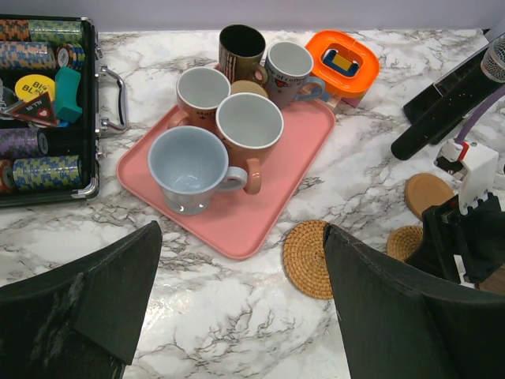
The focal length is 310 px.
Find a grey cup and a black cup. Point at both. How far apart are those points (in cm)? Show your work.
Grey cup: at (288, 70), depth ≈ 46.4 cm
Black cup: at (241, 47), depth ≈ 47.2 cm
Difference in the image plane ≈ 8.1 cm
Depth difference = 47.2 − 46.4 = 0.8 cm
Straight-line distance = √(difference in the image plane² + depth difference²) = √(8.1² + 0.8²) = 8.1 cm
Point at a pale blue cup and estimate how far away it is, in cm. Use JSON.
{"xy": [188, 167], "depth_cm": 39.2}
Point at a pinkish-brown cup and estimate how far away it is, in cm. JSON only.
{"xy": [250, 127], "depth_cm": 39.7}
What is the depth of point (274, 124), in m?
0.381
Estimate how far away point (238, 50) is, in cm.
47.4
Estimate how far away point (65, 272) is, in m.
0.088
